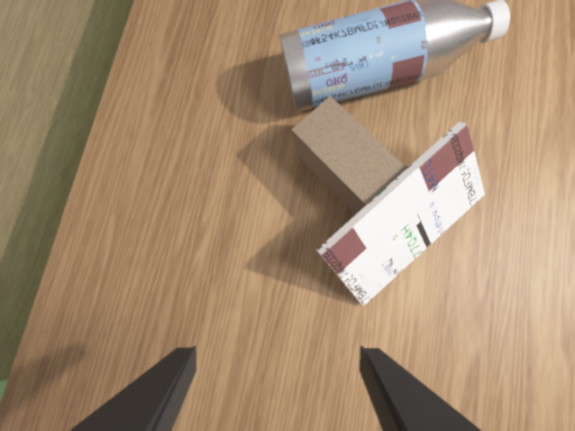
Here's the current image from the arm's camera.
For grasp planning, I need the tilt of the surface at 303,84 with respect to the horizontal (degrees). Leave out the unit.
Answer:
53
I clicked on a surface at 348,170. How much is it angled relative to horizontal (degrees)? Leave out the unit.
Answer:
0
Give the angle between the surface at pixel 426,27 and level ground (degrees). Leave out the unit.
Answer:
20
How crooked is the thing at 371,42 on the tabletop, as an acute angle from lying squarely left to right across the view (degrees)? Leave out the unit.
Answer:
12
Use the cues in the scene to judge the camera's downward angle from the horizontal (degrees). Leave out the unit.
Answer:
77
